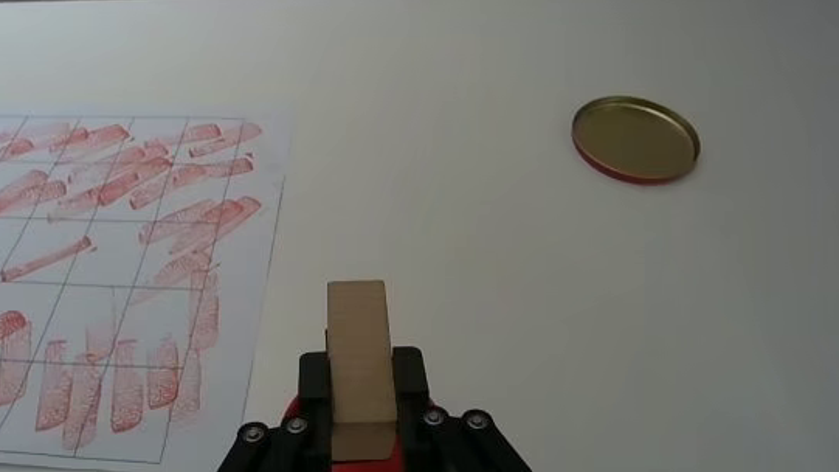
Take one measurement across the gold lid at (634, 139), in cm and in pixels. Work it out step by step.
Real span ≈ 6.6 cm
Edge pixels: (572, 124), (699, 156)
Span in the image = √((699 − 572)² + (156 − 124)²) = 131 px
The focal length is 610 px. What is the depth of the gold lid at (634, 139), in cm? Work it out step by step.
Distance = focal length × real span ÷ span in the image = 610 × 6.6 ÷ 131 = 30.7 cm
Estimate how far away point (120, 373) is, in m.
0.253
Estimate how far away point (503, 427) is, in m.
0.237
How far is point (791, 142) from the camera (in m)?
0.334
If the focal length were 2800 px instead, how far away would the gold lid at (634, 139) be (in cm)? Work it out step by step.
Distance = focal length × real span ÷ span in the image = 2800 × 6.6 ÷ 131 = 141.1 cm
